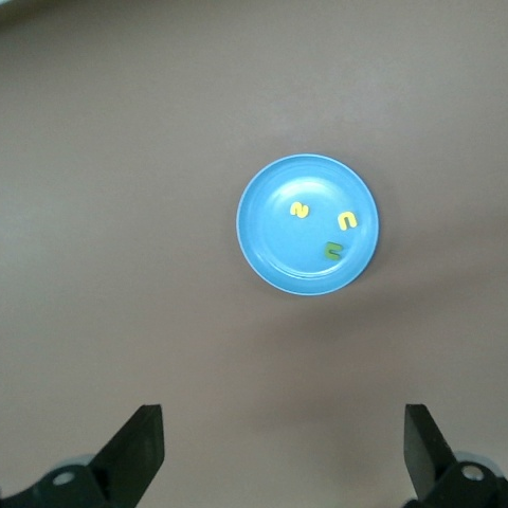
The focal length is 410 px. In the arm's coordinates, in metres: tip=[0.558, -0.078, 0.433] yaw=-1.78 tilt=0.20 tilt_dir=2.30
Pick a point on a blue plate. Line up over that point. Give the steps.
Blue plate: pixel (306, 212)
Spot straight below the gripper: (339, 228)
Gap right in the image ≈ -0.046 m
Gap up in the image ≈ 0.023 m
Image right, in the arm's axes = (cos(yaw), sin(yaw)) = (cos(-1.78), sin(-1.78)) = (-0.208, -0.978)
Image up, in the arm's axes = (-sin(yaw), cos(yaw)) = (0.978, -0.208)
Move = gap right × image right + gap up × image up = -0.046 × (-0.208, -0.978) + 0.023 × (0.978, -0.208) = (0.032, 0.040) m
Goal = tip + move = (0.558, -0.078) + (0.032, 0.040) = (0.590, -0.038) m
Length of the move = √(0.032² + 0.040²) = 0.051 m
Already lined up (within 0.02 m)? 0.051 ≥ 0.02, so no
